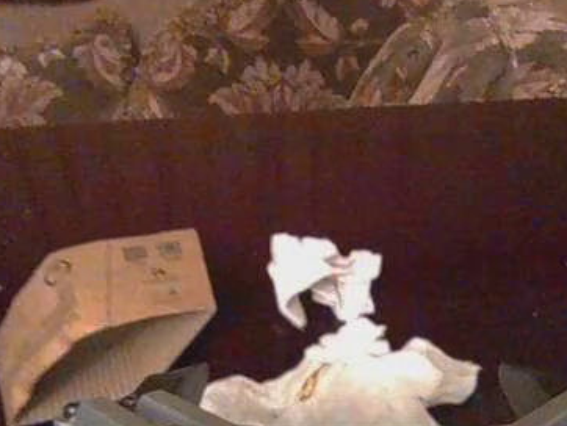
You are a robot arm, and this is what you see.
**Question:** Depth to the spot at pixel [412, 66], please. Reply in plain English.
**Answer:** The z-distance from the camera to the spot at pixel [412, 66] is 1.071 meters.

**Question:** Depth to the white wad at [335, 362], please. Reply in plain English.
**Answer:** The z-distance from the camera to the white wad at [335, 362] is 0.244 meters.

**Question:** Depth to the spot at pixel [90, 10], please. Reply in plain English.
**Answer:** The z-distance from the camera to the spot at pixel [90, 10] is 1.553 meters.

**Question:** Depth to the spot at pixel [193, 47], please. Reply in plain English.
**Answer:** The z-distance from the camera to the spot at pixel [193, 47] is 1.386 meters.

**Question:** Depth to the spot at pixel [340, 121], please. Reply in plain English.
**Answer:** The z-distance from the camera to the spot at pixel [340, 121] is 0.522 meters.

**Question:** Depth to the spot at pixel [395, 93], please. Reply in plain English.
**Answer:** The z-distance from the camera to the spot at pixel [395, 93] is 1.076 meters.

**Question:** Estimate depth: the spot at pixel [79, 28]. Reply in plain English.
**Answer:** The distance from the camera to the spot at pixel [79, 28] is 1.463 meters.

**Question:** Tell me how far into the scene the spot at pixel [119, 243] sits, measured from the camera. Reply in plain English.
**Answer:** The spot at pixel [119, 243] is at a depth of 0.286 meters.

